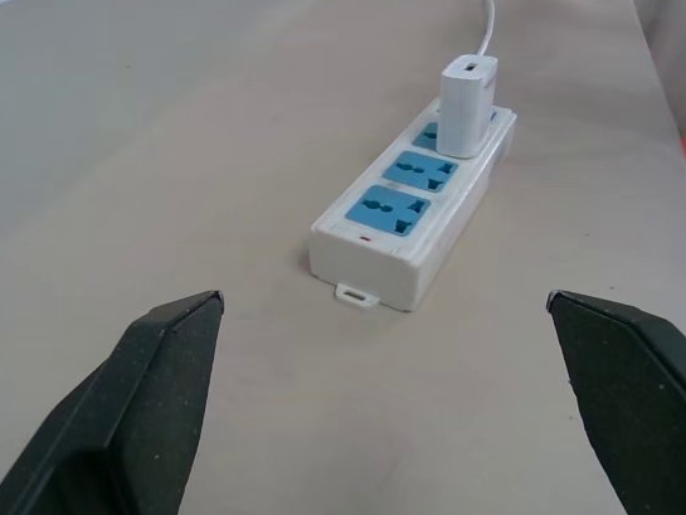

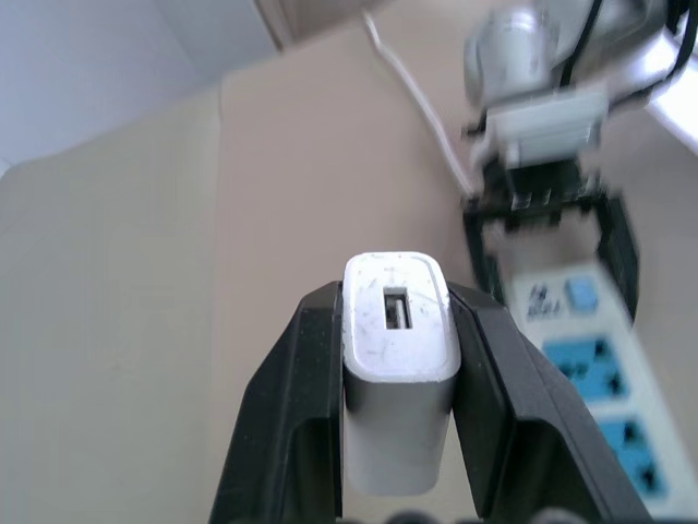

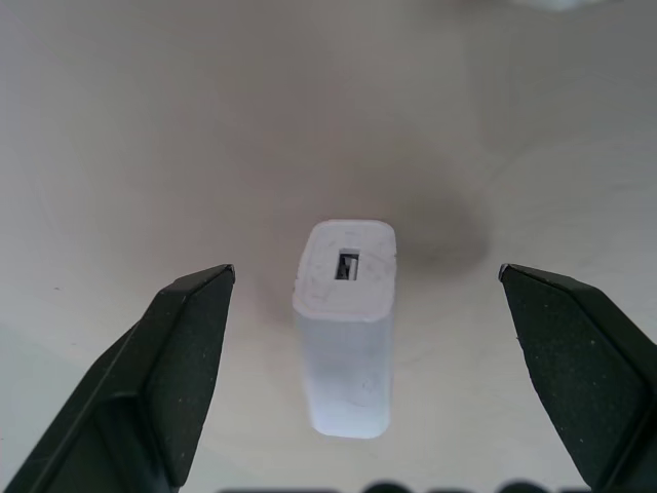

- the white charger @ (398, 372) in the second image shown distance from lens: 7.3 cm
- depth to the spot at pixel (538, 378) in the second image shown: 6.4 cm
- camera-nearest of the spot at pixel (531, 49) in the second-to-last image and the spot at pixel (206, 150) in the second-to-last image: The spot at pixel (531, 49) in the second-to-last image
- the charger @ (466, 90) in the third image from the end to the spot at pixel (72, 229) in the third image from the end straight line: 23.6 cm
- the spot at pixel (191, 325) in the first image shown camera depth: 8.3 cm
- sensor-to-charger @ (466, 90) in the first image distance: 25.5 cm
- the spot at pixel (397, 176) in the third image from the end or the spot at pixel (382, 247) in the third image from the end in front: The spot at pixel (382, 247) in the third image from the end
